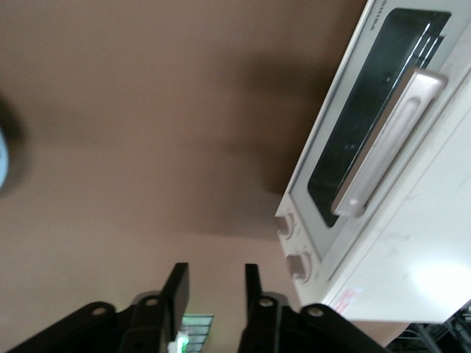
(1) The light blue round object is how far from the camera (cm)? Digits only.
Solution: 35.0
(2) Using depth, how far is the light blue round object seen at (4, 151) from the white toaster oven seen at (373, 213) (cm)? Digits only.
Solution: 42.9
